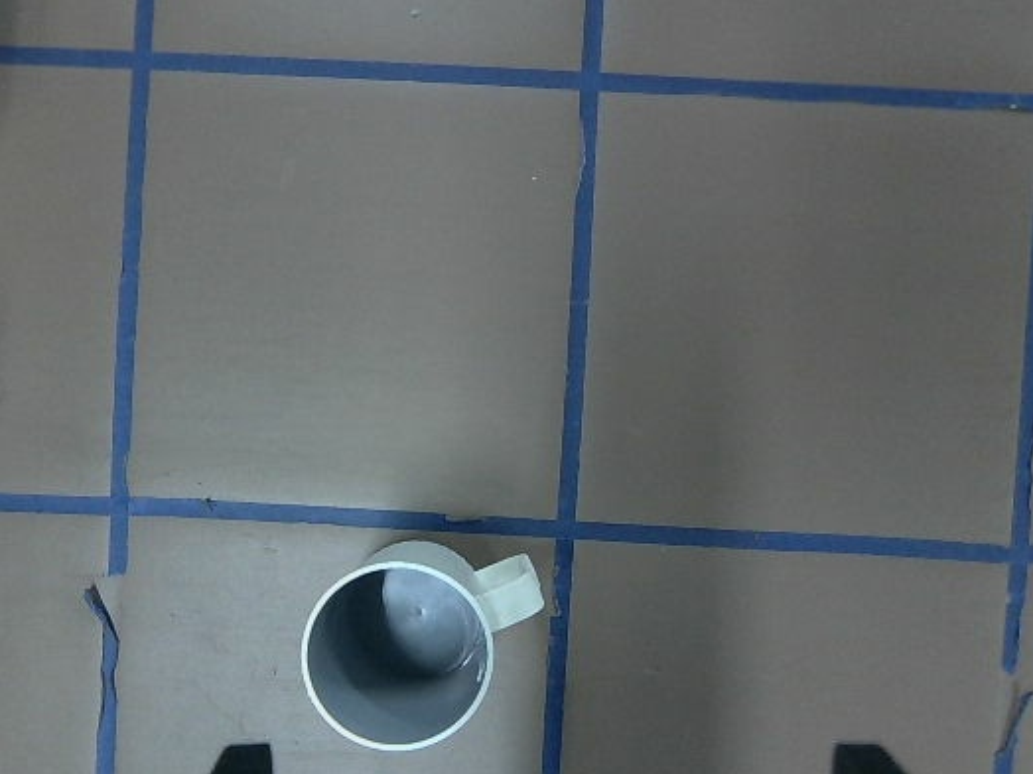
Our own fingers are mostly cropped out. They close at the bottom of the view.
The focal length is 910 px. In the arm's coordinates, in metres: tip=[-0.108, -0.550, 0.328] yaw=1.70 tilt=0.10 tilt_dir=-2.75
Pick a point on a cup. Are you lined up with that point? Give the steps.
Cup: pixel (397, 637)
Where the gripper would land: (514, 540)
Offset right in the picture ≈ -0.063 m
Offset up in the picture ≈ -0.052 m
Picture right, in the arm's axes = (cos(yaw), sin(yaw)) = (cos(1.70), sin(1.70)) = (-0.129, 0.992)
Picture up, in the arm's axes = (-sin(yaw), cos(yaw)) = (-0.992, -0.129)
Move = offset right × picture right + offset up × picture up = -0.063 × (-0.129, 0.992) + (-0.052) × (-0.992, -0.129) = (0.060, -0.056) m
New position = tip + move = (-0.108, -0.550) + (0.060, -0.056) = (-0.048, -0.606) m
Length of the move = √(0.060² + (-0.056)²) = 0.082 m
Lined up (within 0.02 m)? 0.082 ≥ 0.02, so no
